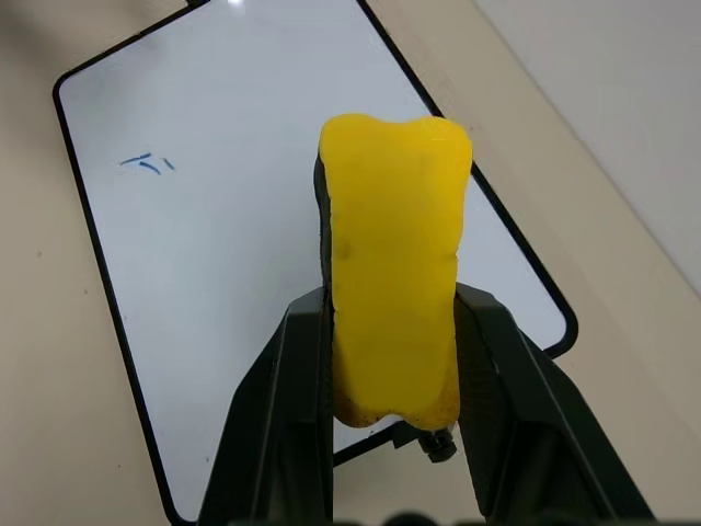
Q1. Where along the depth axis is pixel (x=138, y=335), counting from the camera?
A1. I'd estimate 22.1 cm.

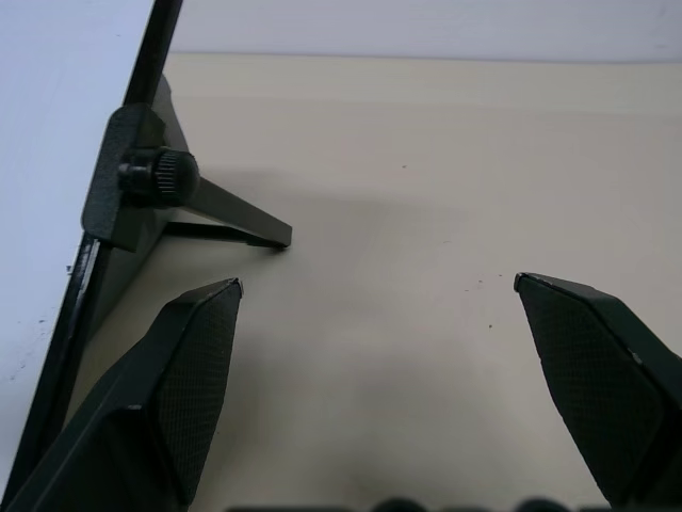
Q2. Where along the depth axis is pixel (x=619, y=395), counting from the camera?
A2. I'd estimate 6.7 cm.

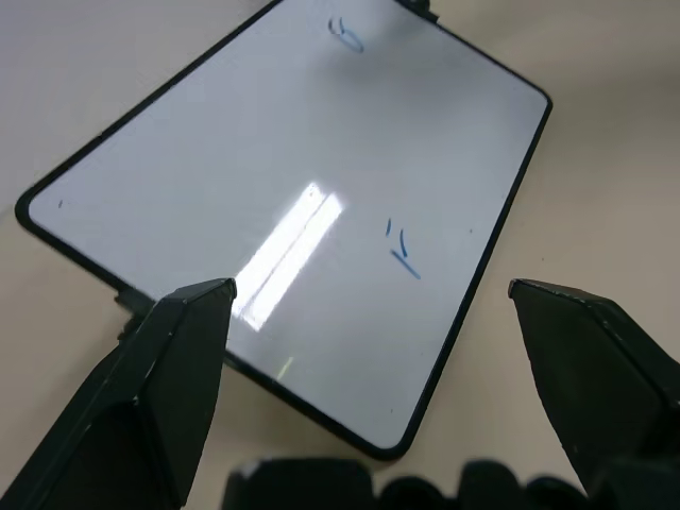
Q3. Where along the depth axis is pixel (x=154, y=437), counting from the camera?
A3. I'd estimate 6.1 cm.

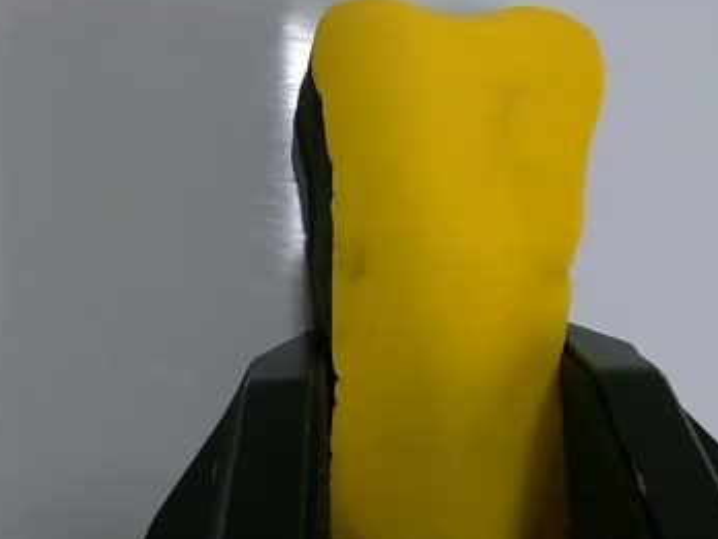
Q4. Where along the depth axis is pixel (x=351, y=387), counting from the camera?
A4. I'd estimate 8.5 cm.

